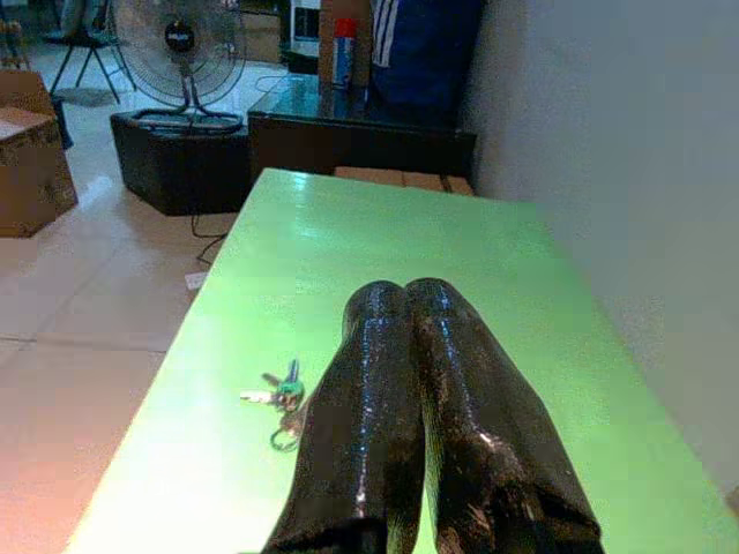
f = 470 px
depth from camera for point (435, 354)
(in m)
0.072 m.
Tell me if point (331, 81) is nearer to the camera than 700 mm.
No.
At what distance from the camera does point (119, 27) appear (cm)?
139.8 cm.
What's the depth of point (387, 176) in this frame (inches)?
40.3 in.
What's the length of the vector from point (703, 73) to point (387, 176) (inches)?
26.5 in.
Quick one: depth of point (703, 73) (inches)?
15.8 in.
